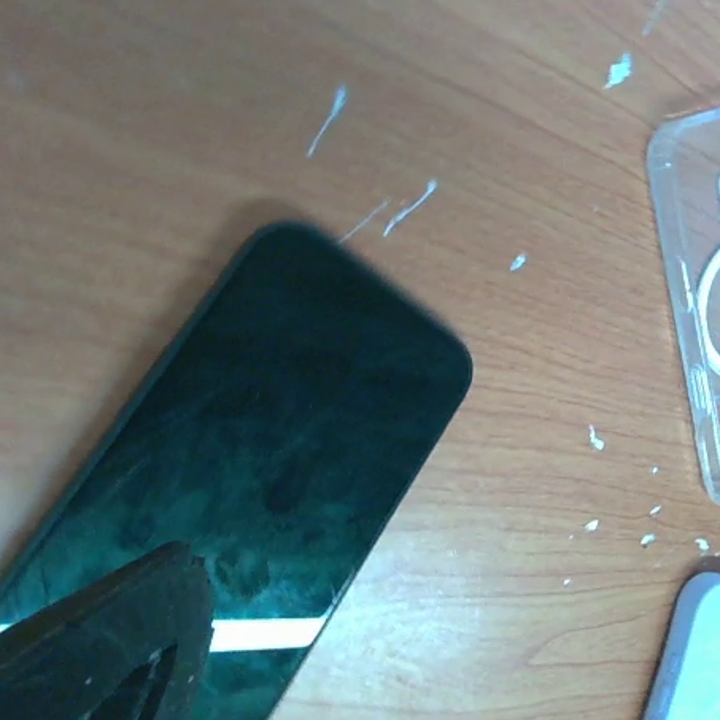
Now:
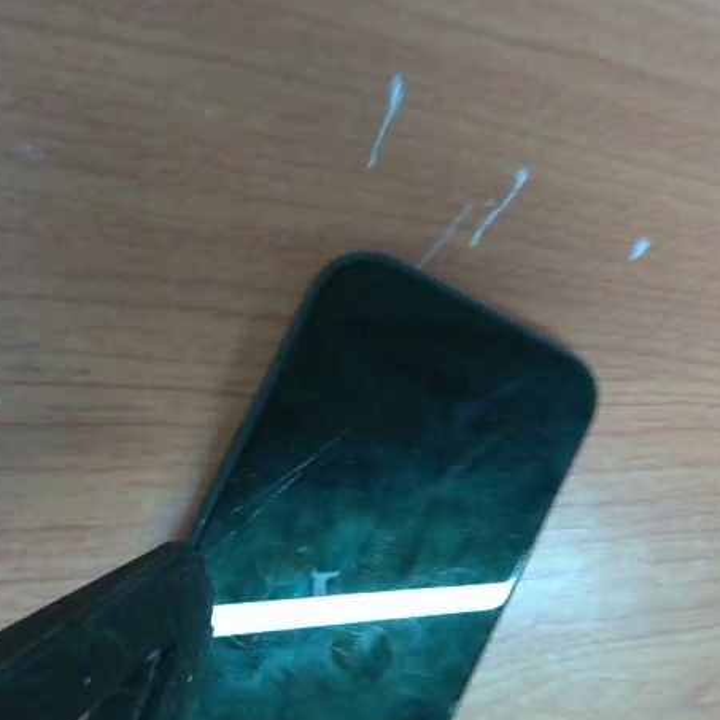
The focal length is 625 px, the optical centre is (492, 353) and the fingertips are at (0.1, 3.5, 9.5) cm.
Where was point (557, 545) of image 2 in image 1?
[422, 503]
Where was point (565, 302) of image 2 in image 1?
[453, 295]
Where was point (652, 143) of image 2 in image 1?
[537, 181]
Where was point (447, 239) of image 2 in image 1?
[364, 225]
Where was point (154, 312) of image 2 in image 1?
[102, 240]
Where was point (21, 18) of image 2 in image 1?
out of view
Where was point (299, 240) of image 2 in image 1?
[240, 203]
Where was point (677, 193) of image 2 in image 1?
[553, 223]
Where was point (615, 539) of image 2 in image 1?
[473, 505]
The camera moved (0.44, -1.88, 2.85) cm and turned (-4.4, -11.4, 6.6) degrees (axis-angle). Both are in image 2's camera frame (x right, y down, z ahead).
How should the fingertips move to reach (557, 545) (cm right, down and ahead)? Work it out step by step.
Match in image 1: (422, 503)
Lens distortion: small
With the camera's turn undone = (422, 503) rotated by (4.4, 11.4, -6.6) degrees = (561, 453)
Parallax in y = 453 − 545 = -92 px
Pixels from centre = 453 − 353 = 100 px
Depth = (focal length × move down − pixels from centre × move ahead) ÷ parallax = (625 × (-1.88) − 100 × 2.85) ÷ (-92) = (-1175 − 285) ÷ (-92) = -1460 ÷ (-92) = 15.9 cm
Right of the camera = (x − centre x) × depth ÷ focal length = (557 − 492) × 15.9 ÷ 625 = 1.7 cm
Down from the camera = (y − centre y) × depth ÷ focal length = (545 − 353) × 15.9 ÷ 625 = 4.9 cm
From the fingertips = (right, down, depth) − fingertips = (1.7, 4.9, 15.9) − (0.1, 3.5, 9.5) = (1.6, 1.4, 6.4) cm
Is that point where the fingertips would close? no
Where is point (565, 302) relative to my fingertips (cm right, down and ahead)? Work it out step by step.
Match in image 1: (453, 295)
Lens distortion: small
With the camera's turn undone = (453, 295) rotated by (4.4, 11.4, -6.6) degrees = (569, 243)
Parallax in y = 243 − 302 = -59 px
Pixels from centre = 243 − 353 = -110 px
Depth = (focal length × move down − pixels from centre × move ahead) ÷ parallax = (625 × (-1.88) − (-110) × 2.85) ÷ (-59) = (-1175 − (-313.5)) ÷ (-59) = -861.5 ÷ (-59) = 14.6 cm
Right of the camera = (x − centre x) × depth ÷ focal length = (565 − 492) × 14.6 ÷ 625 = 1.7 cm
Down from the camera = (y − centre y) × depth ÷ focal length = (302 − 353) × 14.6 ÷ 625 = -1.2 cm
From the fingertips = (right, down, depth) − fingertips = (1.7, -1.2, 14.6) − (0.1, 3.5, 9.5) = (1.6, -4.7, 5.1) cm
Is that point where the fingertips would close? no
